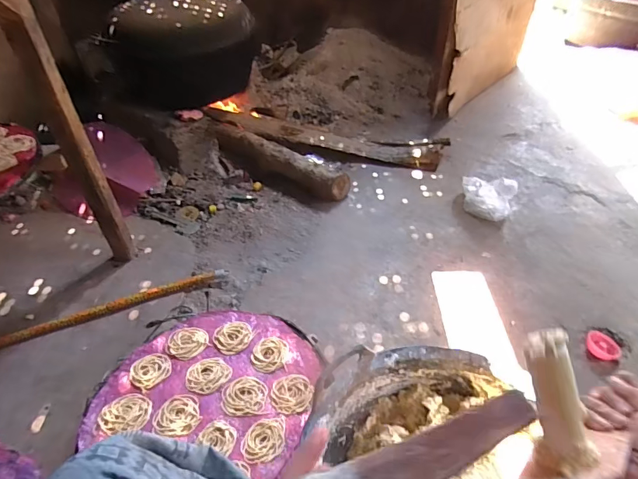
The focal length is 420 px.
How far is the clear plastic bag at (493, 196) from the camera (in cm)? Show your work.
Edges: (462, 189), (518, 189)
Actual size ≈ 15.5 cm
Size in the image = 518 - 462 = 56 px
Distance = focal length * actual size / size in the image = 420 * 15.5 / 56 = 116.2 cm
